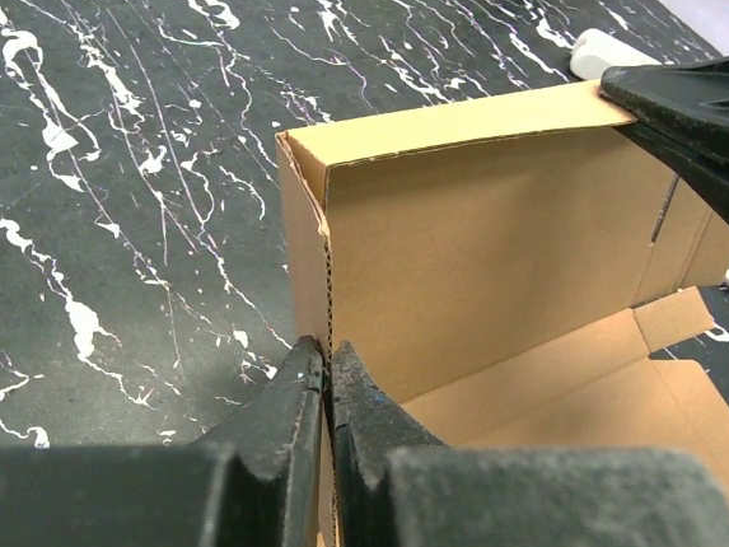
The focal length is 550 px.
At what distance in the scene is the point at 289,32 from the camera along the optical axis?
0.392 m

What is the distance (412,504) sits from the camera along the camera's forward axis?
0.107 ft

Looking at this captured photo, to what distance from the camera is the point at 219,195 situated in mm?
293

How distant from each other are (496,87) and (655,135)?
276 mm

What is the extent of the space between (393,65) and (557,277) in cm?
21.9

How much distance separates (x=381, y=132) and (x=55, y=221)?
0.562 ft

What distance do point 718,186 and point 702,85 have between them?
0.127 ft

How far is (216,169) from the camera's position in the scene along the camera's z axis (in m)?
0.302

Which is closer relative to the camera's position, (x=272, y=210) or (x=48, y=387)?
(x=48, y=387)

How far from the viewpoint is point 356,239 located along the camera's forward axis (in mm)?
197

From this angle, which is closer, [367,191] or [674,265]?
[367,191]

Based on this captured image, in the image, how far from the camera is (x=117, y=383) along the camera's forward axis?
0.731 feet

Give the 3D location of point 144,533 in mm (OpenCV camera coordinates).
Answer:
(-12, 15, 30)

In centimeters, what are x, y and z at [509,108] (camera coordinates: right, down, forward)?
(5.0, -5.6, 19.2)

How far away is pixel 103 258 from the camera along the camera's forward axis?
0.250 meters

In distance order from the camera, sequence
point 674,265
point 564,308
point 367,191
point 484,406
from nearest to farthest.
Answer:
point 367,191 → point 484,406 → point 564,308 → point 674,265

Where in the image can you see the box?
(494, 249)

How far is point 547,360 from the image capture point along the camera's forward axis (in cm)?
30.1
